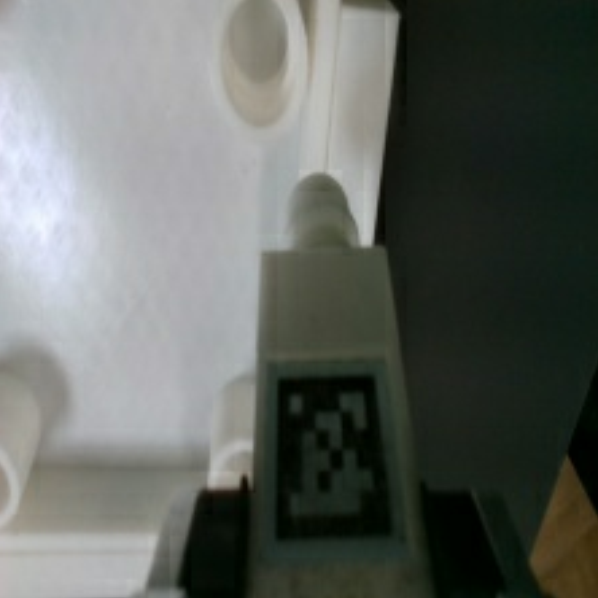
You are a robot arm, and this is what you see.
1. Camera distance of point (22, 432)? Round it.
Around 20 cm
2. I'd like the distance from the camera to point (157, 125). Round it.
Around 17 cm
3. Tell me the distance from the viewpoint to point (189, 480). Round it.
Around 22 cm
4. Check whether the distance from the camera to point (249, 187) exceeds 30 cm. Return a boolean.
False
